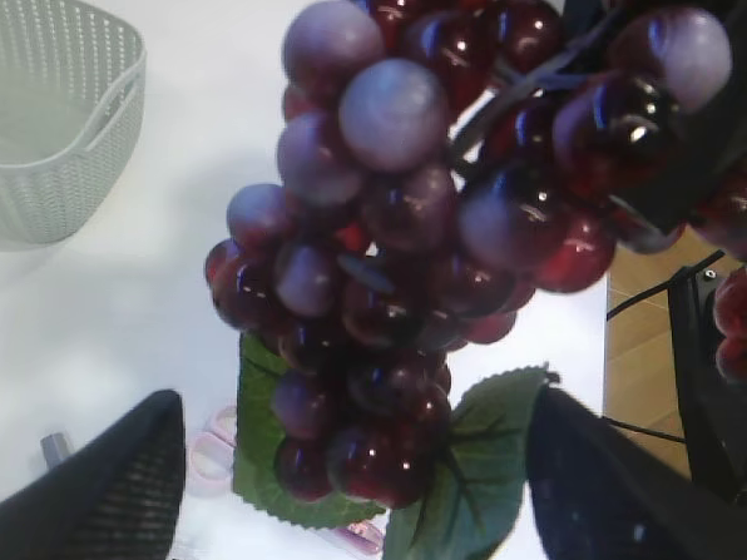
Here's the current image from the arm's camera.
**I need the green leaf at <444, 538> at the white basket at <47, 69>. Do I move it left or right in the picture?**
Left.

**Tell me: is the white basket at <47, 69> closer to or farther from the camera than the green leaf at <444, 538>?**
Farther.

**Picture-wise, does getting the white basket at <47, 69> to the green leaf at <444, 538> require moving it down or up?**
Down.

